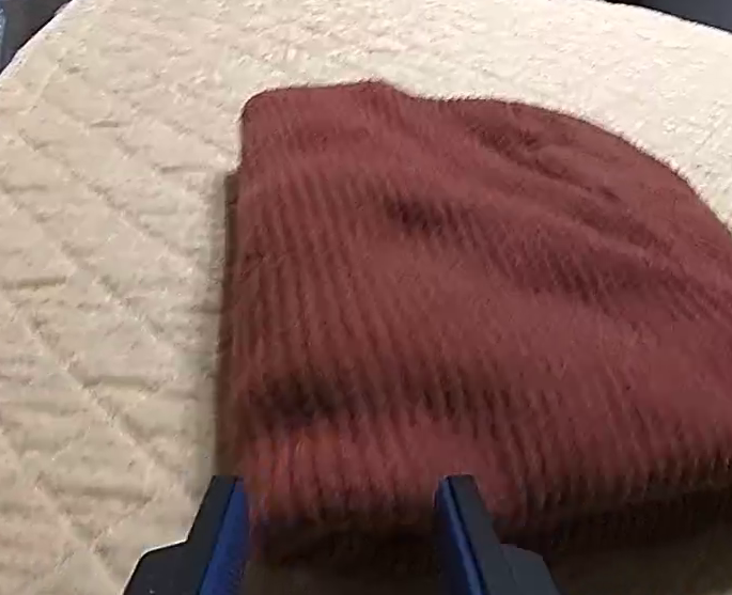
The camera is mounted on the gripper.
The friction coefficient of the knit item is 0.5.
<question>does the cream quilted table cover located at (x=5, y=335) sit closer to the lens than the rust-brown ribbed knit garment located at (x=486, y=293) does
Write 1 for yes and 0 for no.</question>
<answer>0</answer>
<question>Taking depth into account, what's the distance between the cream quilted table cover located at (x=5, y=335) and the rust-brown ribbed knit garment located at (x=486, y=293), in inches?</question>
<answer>6.2</answer>
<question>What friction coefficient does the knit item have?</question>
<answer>The knit item has a friction coefficient of 0.5.</answer>
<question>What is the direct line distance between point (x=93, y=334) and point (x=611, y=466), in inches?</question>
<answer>6.4</answer>
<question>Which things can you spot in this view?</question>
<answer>I can see a reddish-brown ribbed knit item, a cream quilted cover beneath it, and two dark gripper fingers with blue inner faces.</answer>
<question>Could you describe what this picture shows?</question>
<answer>A reddish-brown ribbed knit item lies on a cream quilted surface, with the two fingers of a gripper reaching in from the bottom edge.</answer>
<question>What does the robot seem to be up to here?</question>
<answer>The gripper seems to be positioned to grasp or handle a piece of knitted fabric.</answer>
